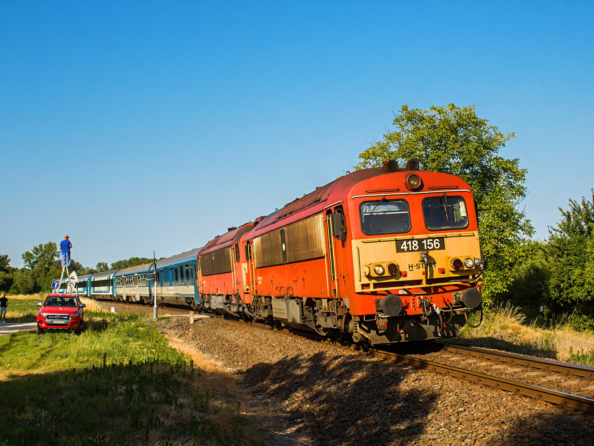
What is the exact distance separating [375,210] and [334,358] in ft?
11.1

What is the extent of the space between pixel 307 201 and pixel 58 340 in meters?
9.60

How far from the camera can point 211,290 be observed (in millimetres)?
25798

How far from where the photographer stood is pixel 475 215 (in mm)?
10688

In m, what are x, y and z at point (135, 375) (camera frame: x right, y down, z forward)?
(-3.46, 3.25, 10.50)

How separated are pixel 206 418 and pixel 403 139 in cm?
2031

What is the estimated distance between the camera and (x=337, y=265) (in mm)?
10556

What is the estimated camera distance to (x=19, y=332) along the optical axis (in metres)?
18.3

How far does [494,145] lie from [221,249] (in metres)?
14.2

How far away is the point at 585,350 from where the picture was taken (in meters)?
11.0

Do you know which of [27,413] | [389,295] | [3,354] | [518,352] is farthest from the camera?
[3,354]

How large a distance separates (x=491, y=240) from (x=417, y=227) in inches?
532

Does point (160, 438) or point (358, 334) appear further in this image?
point (358, 334)

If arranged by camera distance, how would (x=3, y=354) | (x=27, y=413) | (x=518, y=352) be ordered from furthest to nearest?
1. (x=3, y=354)
2. (x=518, y=352)
3. (x=27, y=413)

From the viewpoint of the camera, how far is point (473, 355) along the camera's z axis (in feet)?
31.2

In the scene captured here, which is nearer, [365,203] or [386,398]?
[386,398]

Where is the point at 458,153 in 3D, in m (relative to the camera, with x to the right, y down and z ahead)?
(7.86, -3.39, 24.24)

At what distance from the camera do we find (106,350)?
1414 cm

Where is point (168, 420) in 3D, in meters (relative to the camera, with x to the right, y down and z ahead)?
(-1.98, 3.03, 7.58)

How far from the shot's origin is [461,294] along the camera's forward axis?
9794 millimetres

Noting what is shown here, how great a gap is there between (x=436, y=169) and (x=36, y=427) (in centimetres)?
2058

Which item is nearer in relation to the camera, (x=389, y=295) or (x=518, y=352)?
(x=389, y=295)

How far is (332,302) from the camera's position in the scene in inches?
434
